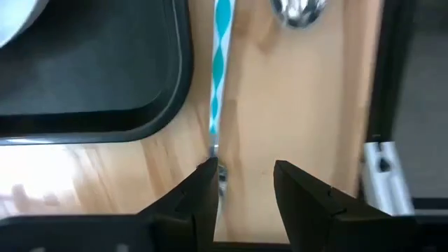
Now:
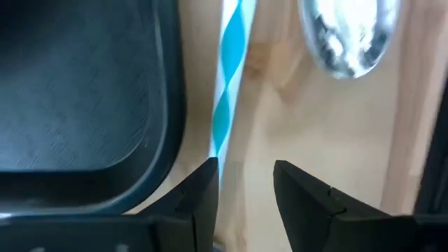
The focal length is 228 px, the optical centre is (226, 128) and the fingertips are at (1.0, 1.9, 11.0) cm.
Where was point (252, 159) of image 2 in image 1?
[243, 99]
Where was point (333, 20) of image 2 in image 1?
out of view
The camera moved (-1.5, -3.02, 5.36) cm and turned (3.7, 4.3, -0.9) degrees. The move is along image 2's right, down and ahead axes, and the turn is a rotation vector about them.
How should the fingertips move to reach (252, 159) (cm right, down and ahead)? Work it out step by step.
In image 1: (243, 99)
Lens distortion: small
Without the rotation = (243, 99) rotated by (-3.7, -4.3, 0.9) degrees = (226, 114)
Parallax in y = 114 - 159 = -45 px
Pixels from centre = 114 - 128 = -14 px
Depth = (focal length * move down - pixels from centre * move ahead) / parallax = (228 * (-3.02) - (-14) * 5.36) / (-45) = (-688.56 - (-75.04)) / (-45) = -613.52 / (-45) = 13.6 cm
Right of the camera = (x - centre x) * depth / focal length = (252 - 226) * 13.6 / 228 = 1.6 cm
Down from the camera = (y - centre y) * depth / focal length = (159 - 128) * 13.6 / 228 = 1.8 cm
From the fingertips = (right, down, depth) - fingertips = (1.6, 1.8, 13.6) - (1.0, 1.9, 11.0) = (0.6, -0.1, 2.6) cm
Is that point where the fingertips would close? no
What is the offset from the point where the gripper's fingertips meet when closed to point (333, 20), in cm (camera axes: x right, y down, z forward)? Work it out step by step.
In image 1: out of view, so can't triangulate
Depth: about 9.5 cm
Right of the camera = (x - centre x) * depth / focal length = (333 - 226) * 9.5 / 228 = 4.5 cm
Down from the camera = (y - centre y) * depth / focal length = (20 - 128) * 9.5 / 228 = -4.5 cm
From the fingertips = (right, down, depth) - fingertips = (4.5, -4.5, 9.5) - (1.0, 1.9, 11.0) = (3.5, -6.4, -1.5) cm
Is that point where the fingertips would close? no
